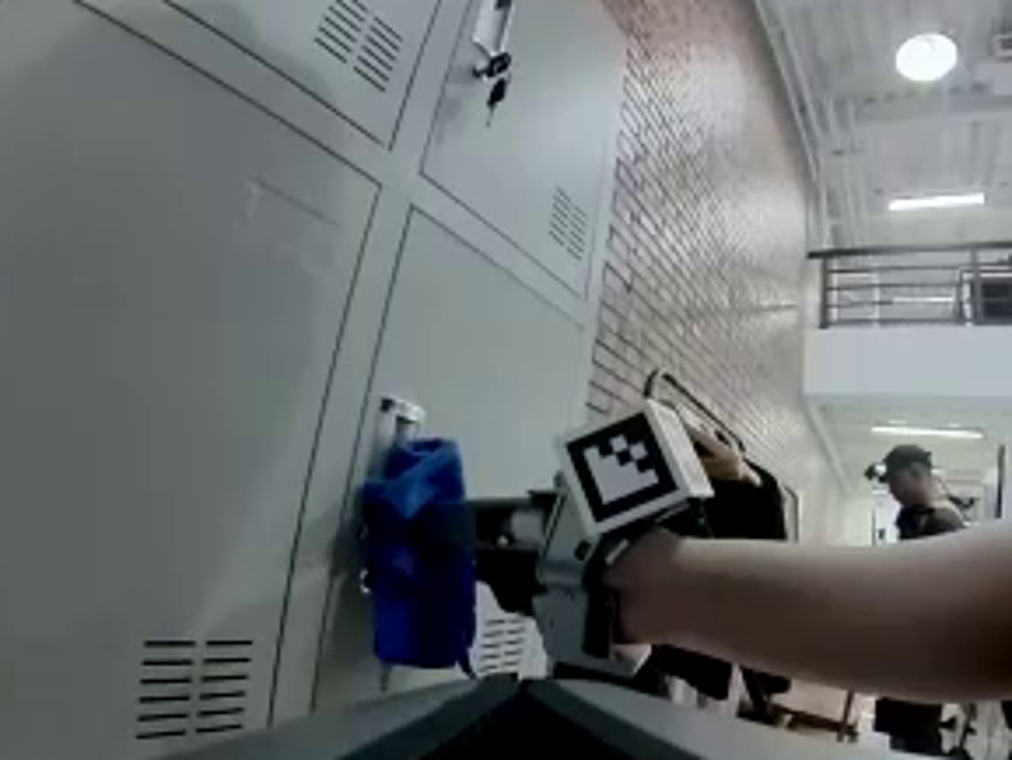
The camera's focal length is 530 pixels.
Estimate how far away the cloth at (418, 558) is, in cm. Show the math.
Real span ≈ 7.7 cm
Edges: (362, 558), (474, 558)
Apparent span = 474 − 362 = 112 px
Distance = focal length × real span ÷ apparent span = 530 × 7.7 ÷ 112 = 36.4 cm
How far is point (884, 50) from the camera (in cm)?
357.6
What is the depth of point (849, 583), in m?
0.272
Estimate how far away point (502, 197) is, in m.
0.468
